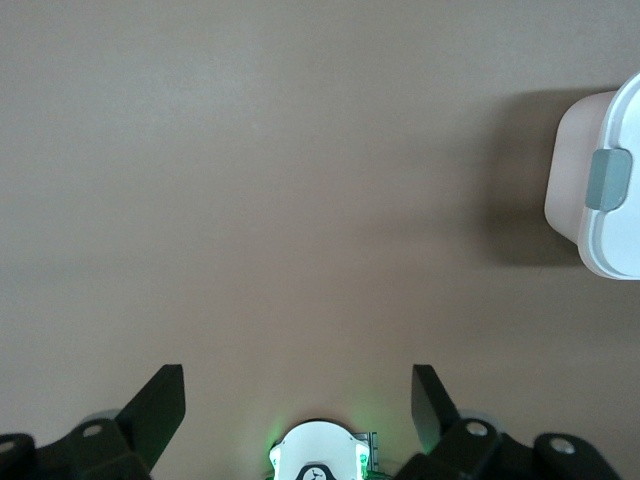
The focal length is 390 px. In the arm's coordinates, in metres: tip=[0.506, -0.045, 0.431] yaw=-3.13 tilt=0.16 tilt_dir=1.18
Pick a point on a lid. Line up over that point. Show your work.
Lid: at (610, 229)
Going straight down, the gripper lands at: (333, 218)
Error right in the picture ≈ 0.313 m
Error up in the picture ≈ 0.007 m (measured parallel to the ground, though from here the point appears below the landing spot)
Picture right, in the arm's axes = (cos(yaw), sin(yaw)) = (cos(-3.13), sin(-3.13)) = (-1.000, -0.012)
Picture up, in the arm's axes = (-sin(yaw), cos(yaw)) = (0.012, -1.000)
Move = error right × picture right + error up × picture up = 0.313 × (-1.000, -0.012) + 0.007 × (0.012, -1.000) = (-0.313, -0.011) m
Target = tip + move = (0.506, -0.045) + (-0.313, -0.011) = (0.193, -0.056) m
Distance to move = √((-0.313)² + (-0.011)²) = 0.313 m
Lined up before the move (within 0.02 m)? 0.313 ≥ 0.02, so no
